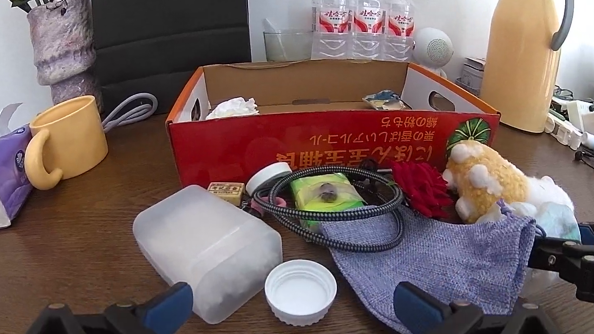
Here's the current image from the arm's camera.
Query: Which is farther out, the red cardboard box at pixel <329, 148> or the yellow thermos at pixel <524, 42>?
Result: The yellow thermos lies farther out.
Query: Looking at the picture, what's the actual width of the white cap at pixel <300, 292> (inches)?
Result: Somewhere near 1.7 in.
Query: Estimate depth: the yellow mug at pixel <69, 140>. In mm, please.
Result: About 296 mm.
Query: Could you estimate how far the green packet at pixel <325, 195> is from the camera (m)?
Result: Looks like 0.242 m.
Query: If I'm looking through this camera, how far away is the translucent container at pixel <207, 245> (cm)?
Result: The camera is 17.4 cm from the translucent container at pixel <207, 245>.
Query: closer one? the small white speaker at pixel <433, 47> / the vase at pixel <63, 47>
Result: The vase.
